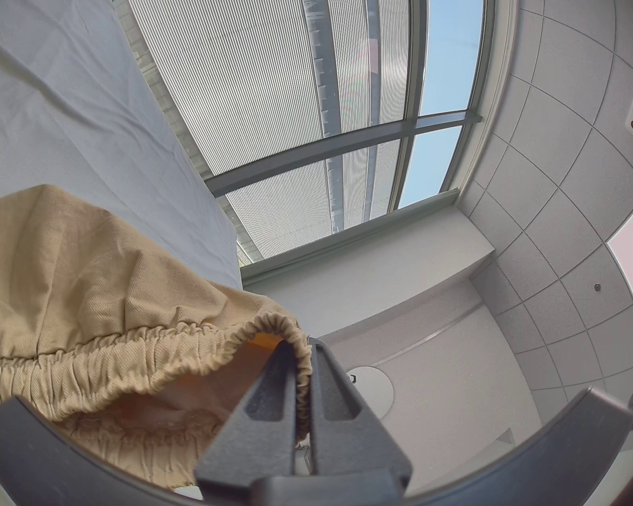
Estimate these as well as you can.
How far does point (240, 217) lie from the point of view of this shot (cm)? Around 153.2 cm.
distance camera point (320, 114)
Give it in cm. About 119.5 cm from the camera.
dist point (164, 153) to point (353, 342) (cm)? About 246.5 cm, straight-line.
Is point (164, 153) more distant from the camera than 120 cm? no
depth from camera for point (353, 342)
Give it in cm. Roughly 233.8 cm from the viewpoint.
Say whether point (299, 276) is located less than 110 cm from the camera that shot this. no
